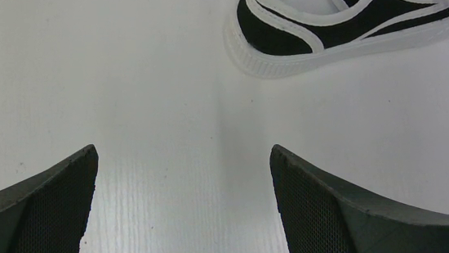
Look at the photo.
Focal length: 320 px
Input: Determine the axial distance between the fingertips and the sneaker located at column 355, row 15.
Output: roughly 10.5 cm
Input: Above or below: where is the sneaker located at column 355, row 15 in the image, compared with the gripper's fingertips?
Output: above
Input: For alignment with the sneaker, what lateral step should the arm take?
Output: right 11.7 cm
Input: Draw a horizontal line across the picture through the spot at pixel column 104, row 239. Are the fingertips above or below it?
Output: above
